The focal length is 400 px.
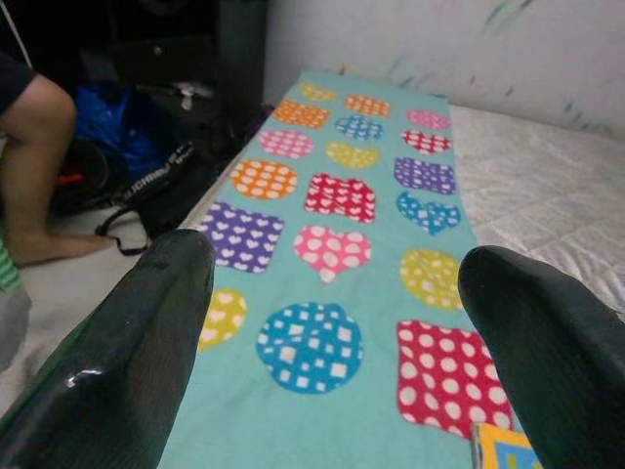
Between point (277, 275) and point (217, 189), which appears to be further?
point (217, 189)

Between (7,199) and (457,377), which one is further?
(7,199)

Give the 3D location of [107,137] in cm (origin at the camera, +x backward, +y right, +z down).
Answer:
(-127.1, -68.0, -32.1)

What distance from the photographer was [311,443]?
40.4 cm

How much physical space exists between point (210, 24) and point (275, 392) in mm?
918

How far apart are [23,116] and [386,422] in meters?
0.95

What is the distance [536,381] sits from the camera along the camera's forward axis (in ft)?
0.24

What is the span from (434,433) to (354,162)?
60.6cm

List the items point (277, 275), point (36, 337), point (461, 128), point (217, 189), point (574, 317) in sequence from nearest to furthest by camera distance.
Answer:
point (574, 317) < point (277, 275) < point (217, 189) < point (36, 337) < point (461, 128)

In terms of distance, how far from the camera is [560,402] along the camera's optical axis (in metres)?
0.07

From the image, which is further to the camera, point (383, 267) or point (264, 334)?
point (383, 267)

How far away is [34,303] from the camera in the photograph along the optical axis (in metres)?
0.98

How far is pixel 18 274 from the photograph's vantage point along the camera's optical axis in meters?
1.01

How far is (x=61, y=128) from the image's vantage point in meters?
0.91

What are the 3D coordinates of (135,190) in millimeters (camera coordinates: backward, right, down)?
(-1238, -573, -144)

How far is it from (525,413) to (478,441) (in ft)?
1.38

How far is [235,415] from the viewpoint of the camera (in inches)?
16.33

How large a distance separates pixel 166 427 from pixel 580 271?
2.629 feet

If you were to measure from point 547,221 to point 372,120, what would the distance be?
51.9 centimetres

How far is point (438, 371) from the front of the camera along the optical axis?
1.625 feet

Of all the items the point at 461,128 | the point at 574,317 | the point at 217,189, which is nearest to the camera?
the point at 574,317

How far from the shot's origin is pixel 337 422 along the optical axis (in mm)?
425

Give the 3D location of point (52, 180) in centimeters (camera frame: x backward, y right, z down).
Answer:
(-97.3, -66.1, -13.9)
